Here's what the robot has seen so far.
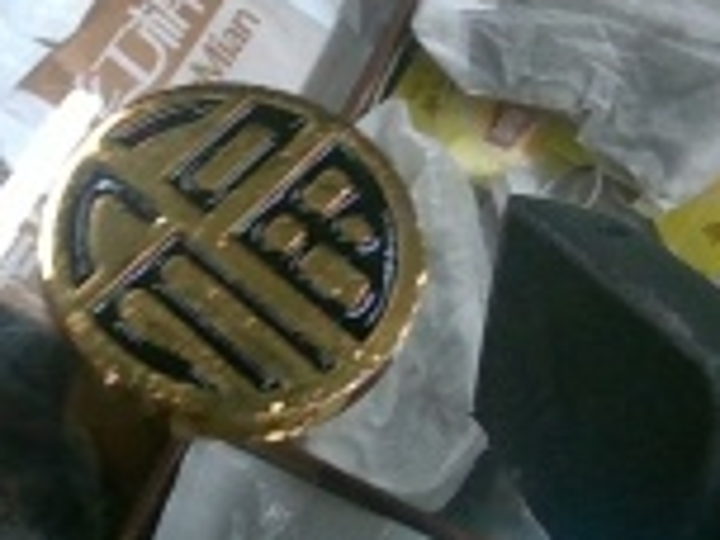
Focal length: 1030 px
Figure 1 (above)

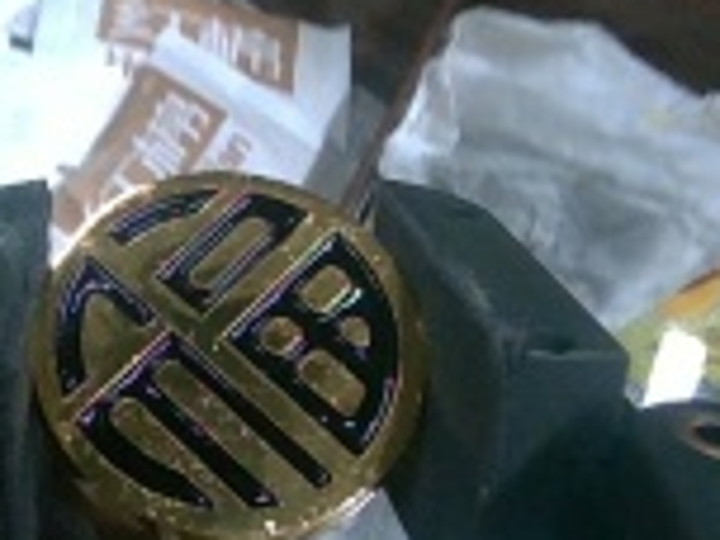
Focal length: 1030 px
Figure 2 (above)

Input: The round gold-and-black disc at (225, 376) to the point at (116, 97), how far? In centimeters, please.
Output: 11.7 centimeters.
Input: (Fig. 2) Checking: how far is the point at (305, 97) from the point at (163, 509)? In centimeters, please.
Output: 14.3 centimeters.
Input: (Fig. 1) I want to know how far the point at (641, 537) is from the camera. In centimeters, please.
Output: 8.2 centimeters.
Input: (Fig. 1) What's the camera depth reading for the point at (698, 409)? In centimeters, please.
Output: 7.7 centimeters.
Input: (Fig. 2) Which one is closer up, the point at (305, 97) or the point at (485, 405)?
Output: The point at (485, 405).
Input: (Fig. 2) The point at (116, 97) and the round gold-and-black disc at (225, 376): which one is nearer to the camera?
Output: The round gold-and-black disc at (225, 376).
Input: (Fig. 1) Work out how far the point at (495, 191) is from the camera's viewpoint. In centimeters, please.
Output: 16.5 centimeters.
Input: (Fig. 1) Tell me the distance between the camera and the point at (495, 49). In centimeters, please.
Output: 16.0 centimeters.
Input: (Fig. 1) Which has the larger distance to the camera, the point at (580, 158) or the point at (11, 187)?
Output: The point at (580, 158).
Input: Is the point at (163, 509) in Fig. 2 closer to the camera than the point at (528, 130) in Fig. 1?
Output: Yes.
